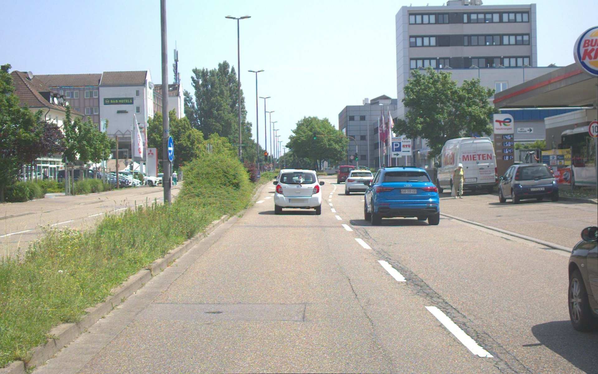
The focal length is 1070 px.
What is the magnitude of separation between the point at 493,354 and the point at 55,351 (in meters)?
3.61

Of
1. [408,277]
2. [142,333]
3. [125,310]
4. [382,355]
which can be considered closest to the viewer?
[382,355]

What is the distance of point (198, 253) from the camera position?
19.5 m

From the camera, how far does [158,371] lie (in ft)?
27.0

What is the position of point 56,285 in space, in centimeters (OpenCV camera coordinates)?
(-256, 108, 1133)

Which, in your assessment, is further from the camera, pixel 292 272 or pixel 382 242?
pixel 382 242

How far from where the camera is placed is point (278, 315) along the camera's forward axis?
37.2ft

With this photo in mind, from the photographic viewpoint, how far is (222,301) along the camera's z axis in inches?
489

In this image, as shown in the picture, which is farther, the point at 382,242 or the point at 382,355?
the point at 382,242

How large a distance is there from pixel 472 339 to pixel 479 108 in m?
62.1

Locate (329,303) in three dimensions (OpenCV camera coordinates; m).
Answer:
(0.38, 1.39, 12.41)

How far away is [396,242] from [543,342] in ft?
43.7

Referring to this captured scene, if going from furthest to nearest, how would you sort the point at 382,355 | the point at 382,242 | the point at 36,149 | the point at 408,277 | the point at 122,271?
the point at 36,149 → the point at 382,242 → the point at 408,277 → the point at 122,271 → the point at 382,355

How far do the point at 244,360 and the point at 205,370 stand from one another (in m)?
0.54

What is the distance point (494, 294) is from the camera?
13420 mm

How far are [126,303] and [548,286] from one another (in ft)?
18.9

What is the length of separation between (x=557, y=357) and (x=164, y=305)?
16.0 feet

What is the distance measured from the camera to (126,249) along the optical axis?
48.6ft

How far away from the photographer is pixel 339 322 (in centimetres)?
1081

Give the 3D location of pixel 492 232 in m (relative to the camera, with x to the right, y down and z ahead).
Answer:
(4.84, 1.21, 26.38)

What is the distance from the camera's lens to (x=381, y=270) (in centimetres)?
1656

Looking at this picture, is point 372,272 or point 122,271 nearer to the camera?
point 122,271

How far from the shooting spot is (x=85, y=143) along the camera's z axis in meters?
70.1
